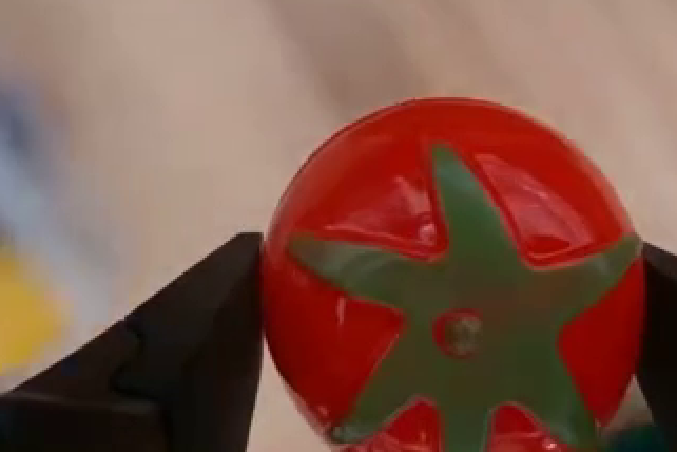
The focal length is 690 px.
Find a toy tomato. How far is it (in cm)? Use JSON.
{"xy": [454, 271], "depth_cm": 8.0}
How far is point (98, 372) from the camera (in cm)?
6.4
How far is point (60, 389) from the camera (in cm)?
6.1
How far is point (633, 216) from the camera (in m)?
0.225
